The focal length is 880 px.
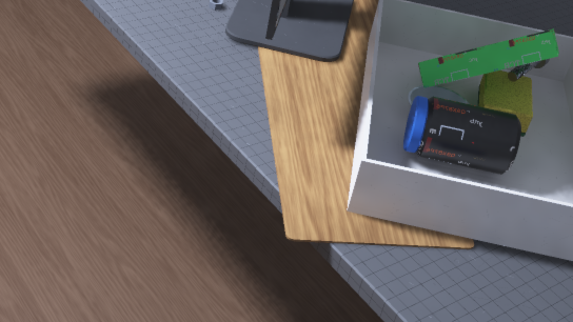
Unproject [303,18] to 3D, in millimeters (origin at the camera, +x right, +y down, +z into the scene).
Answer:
(26, -213, 1308)

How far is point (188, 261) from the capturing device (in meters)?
1.893

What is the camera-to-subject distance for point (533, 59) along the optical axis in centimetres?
109.8

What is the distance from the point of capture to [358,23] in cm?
134.5

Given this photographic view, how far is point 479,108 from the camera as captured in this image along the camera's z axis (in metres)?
1.065

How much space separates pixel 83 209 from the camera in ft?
6.439

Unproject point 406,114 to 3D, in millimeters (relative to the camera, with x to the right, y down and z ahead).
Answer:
(159, -62, 1166)

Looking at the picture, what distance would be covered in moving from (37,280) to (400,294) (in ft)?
3.531

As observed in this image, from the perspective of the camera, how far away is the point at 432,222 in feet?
3.244

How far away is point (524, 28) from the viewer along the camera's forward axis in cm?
126.2

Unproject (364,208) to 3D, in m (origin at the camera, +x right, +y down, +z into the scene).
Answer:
(0.089, 0.054, 0.990)

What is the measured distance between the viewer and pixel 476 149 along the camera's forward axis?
3.440 ft

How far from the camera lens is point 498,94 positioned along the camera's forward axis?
3.866 feet
